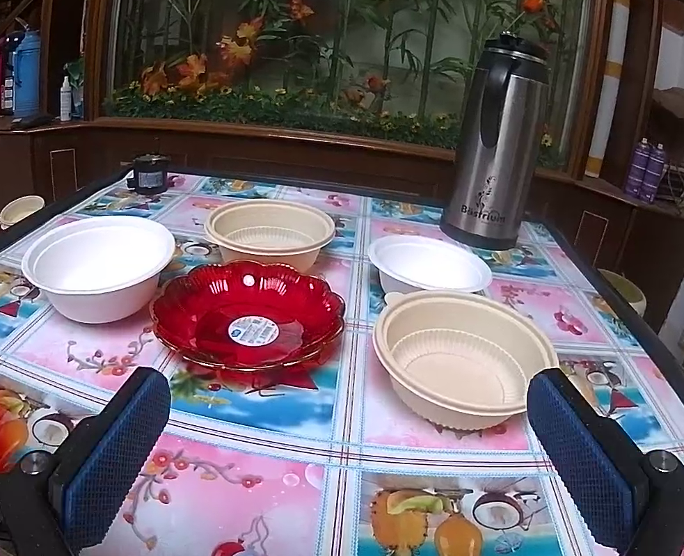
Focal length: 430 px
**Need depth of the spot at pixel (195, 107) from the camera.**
1.35 meters

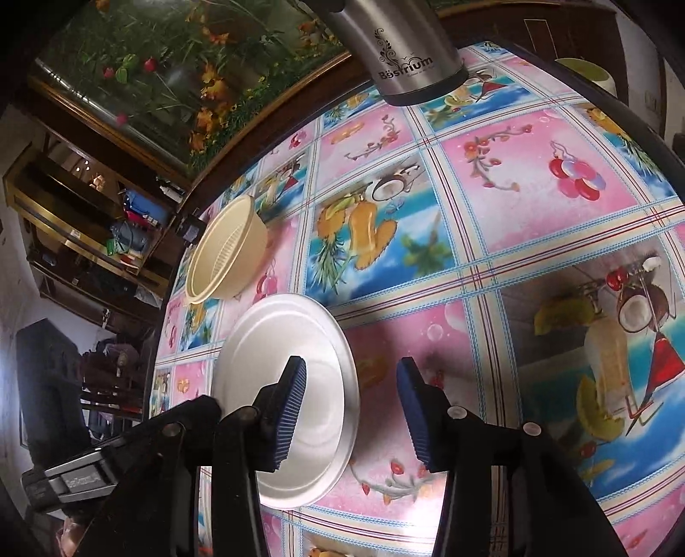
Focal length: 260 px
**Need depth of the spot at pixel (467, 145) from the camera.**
0.18 meters

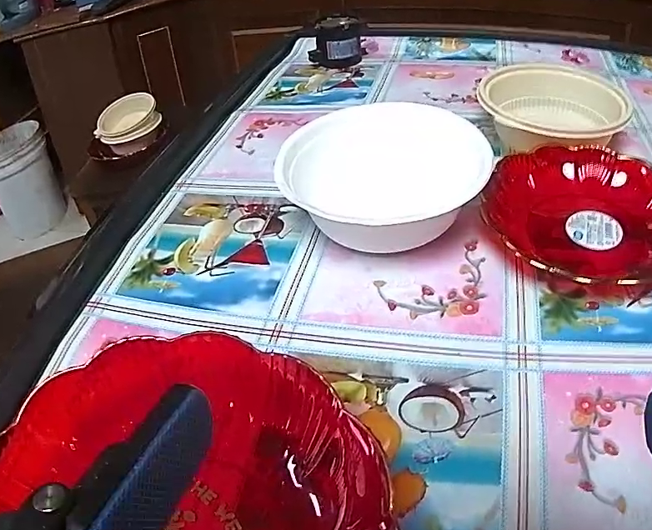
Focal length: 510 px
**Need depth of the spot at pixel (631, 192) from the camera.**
0.34 meters

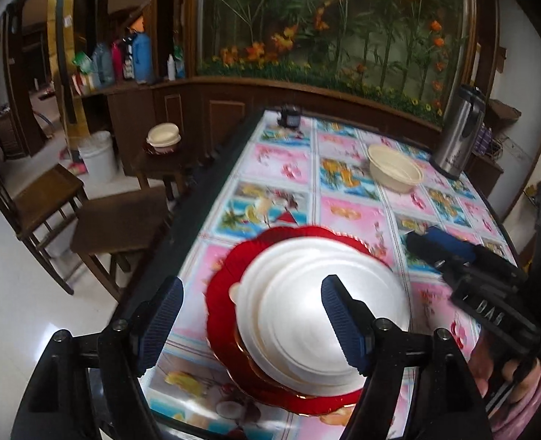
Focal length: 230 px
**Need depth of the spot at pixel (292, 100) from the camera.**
1.22 meters

